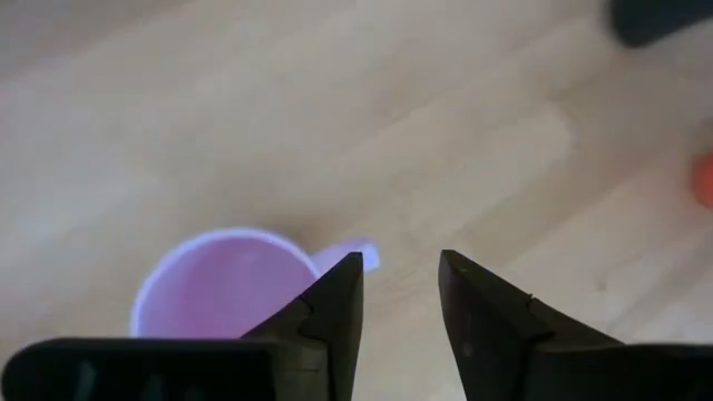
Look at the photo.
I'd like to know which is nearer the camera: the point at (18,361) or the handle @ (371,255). point at (18,361)
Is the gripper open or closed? It is open
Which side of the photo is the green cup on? The cup is on the left, but it is pinkish purple, not green.
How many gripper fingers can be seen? Two fingers
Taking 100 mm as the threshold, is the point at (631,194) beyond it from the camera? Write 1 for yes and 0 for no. 1
